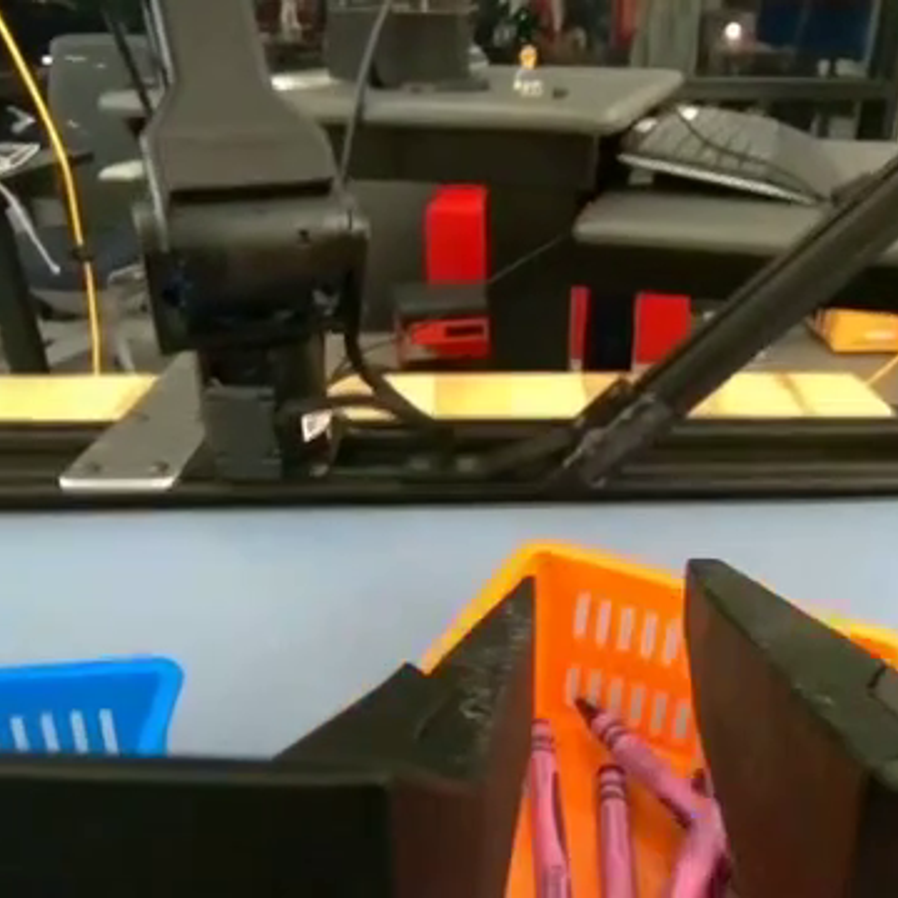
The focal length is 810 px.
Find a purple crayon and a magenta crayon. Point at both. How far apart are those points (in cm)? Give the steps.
Purple crayon: at (637, 759), depth ~ 22.8 cm
Magenta crayon: at (619, 846), depth ~ 20.9 cm
Gap across the image ~ 1.7 cm
Depth gap = 22.8 - 20.9 = 1.9 cm
Straight-line distance = sqrt(gap across the image**2 + depth gap**2) = sqrt(1.7**2 + 1.9**2) = 2.5 cm
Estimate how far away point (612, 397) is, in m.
0.35
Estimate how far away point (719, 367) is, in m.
0.33
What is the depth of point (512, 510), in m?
0.35
